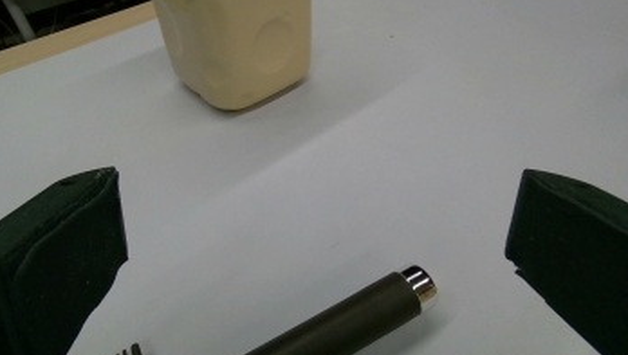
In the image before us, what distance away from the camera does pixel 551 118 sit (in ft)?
0.838

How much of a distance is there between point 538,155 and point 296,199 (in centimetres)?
14.1

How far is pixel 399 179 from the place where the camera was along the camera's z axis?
0.216 metres

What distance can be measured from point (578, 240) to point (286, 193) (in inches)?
5.80

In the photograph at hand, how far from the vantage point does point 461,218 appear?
0.198 metres

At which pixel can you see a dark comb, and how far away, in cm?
(304, 343), 13.8 cm

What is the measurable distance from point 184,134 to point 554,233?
0.690 ft

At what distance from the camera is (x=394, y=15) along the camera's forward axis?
1.183ft

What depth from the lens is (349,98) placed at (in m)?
0.270

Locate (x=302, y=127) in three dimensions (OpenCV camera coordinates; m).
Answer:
(-0.008, -0.032, 0.248)

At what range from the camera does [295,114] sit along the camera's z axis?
0.842 ft

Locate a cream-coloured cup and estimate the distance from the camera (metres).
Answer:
(235,31), 0.213 metres

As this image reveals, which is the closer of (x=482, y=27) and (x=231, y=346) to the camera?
(x=231, y=346)

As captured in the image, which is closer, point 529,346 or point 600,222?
point 600,222

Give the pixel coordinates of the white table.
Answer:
[486, 72]

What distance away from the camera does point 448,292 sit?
0.556 ft

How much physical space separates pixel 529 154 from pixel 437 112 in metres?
0.059

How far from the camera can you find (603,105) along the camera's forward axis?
0.869 feet

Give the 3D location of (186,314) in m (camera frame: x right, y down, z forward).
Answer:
(-0.053, 0.057, 0.159)

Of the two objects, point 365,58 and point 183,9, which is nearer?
point 183,9
